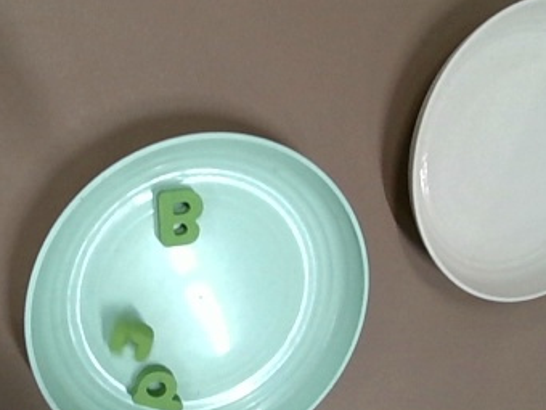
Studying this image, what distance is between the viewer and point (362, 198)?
397mm

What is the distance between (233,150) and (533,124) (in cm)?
22.3

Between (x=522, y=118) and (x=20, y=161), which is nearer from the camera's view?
(x=20, y=161)

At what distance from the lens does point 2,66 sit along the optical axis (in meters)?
0.298

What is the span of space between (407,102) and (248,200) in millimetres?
120

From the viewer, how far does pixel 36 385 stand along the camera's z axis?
1.108 ft

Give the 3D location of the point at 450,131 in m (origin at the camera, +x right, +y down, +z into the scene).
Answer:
(0.113, -0.047, 0.407)

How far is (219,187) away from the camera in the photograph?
0.348 metres

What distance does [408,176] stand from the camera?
1.261ft

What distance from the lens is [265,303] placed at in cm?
38.0

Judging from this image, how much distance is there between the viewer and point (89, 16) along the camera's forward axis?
0.309 m

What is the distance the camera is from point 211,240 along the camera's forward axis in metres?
0.356

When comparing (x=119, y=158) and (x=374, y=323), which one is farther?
(x=374, y=323)

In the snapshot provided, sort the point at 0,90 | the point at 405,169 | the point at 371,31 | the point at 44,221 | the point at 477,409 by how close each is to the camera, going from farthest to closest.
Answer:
1. the point at 477,409
2. the point at 405,169
3. the point at 371,31
4. the point at 44,221
5. the point at 0,90

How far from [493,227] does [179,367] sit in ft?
0.772

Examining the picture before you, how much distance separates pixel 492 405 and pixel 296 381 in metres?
0.189

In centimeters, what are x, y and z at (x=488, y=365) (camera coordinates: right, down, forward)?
(16.3, 12.2, 47.5)

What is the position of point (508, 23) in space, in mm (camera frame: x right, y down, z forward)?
(143, -110, 393)

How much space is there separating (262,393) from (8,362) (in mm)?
153

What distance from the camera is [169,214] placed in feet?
1.105

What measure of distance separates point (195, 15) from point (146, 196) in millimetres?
99

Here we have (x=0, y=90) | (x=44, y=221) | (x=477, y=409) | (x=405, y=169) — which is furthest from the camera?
(x=477, y=409)
